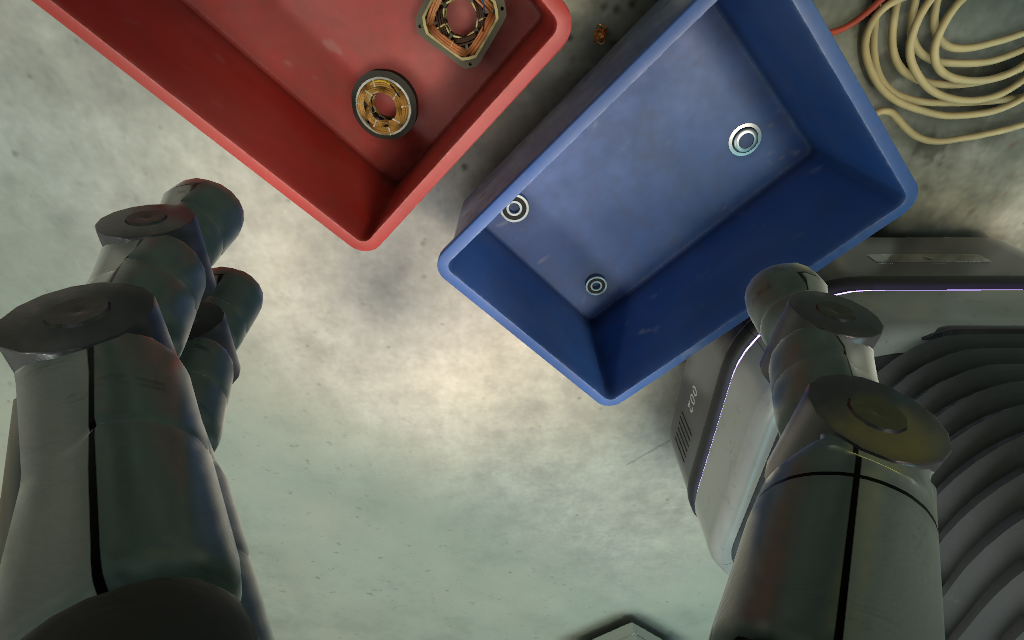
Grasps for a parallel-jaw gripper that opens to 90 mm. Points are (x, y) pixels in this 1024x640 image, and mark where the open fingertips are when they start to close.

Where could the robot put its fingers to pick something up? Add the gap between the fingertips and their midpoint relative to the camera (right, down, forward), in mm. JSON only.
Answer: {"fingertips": [[358, 72], [420, 123]], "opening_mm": 87, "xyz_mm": [-146, -264, 595]}

